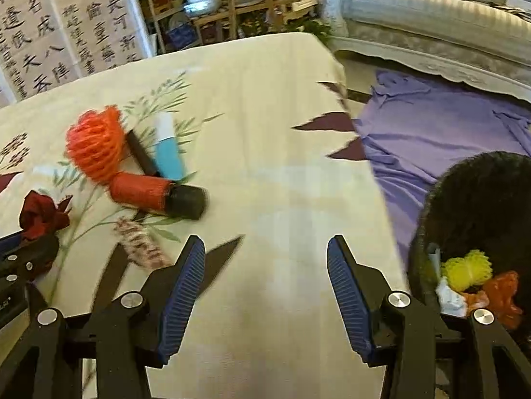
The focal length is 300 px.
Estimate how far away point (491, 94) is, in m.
1.280
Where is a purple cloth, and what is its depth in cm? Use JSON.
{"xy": [417, 128], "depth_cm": 117.2}
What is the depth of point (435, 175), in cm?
96.7
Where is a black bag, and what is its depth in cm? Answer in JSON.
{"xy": [503, 204], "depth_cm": 28.1}
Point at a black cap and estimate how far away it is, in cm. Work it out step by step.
Pixel: (187, 202)
Edges: (165, 198), (206, 205)
Apparent size = √((206 − 165)² + (205 − 198)²) = 42 px
Actual size ≈ 2.6 cm
Depth = focal length × actual size ÷ apparent size = 300 × 2.6 ÷ 42 = 18.6 cm
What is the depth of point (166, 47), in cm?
147.9
